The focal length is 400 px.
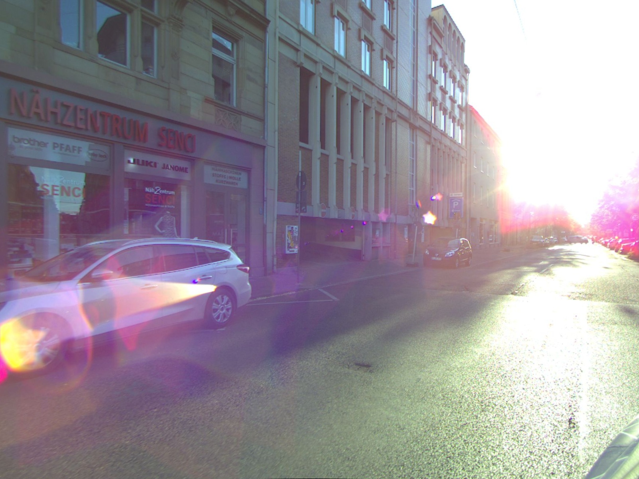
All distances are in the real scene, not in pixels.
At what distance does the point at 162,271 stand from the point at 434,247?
16.6 metres

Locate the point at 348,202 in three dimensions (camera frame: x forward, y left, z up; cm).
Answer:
(1877, -137, 171)

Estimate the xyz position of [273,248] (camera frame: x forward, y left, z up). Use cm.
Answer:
(1438, 167, -30)

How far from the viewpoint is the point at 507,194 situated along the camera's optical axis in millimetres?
56315

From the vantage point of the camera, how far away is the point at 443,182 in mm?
30875

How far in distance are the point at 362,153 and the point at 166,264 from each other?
1535cm

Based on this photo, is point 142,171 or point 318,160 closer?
point 142,171

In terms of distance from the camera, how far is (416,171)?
2664 centimetres

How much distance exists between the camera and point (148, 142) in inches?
399

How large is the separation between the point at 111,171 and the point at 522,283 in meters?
11.9

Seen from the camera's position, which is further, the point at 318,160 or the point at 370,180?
the point at 370,180

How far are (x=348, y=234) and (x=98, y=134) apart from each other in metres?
17.5

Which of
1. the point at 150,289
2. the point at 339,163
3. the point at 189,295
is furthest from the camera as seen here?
the point at 339,163

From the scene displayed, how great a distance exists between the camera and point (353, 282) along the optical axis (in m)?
12.8

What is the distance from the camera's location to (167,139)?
1057 cm

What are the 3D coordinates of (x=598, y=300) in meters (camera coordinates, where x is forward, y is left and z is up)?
(8.70, -6.07, -1.28)

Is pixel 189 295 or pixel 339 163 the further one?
pixel 339 163

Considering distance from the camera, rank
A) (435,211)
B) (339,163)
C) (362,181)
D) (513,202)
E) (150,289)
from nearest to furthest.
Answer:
(150,289) → (339,163) → (362,181) → (435,211) → (513,202)

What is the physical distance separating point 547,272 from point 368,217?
8.55m

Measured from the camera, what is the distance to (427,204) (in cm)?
2831

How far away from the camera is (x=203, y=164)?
38.6 feet

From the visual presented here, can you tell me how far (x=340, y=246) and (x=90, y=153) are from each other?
14.9 m

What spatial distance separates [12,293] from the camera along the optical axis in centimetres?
423
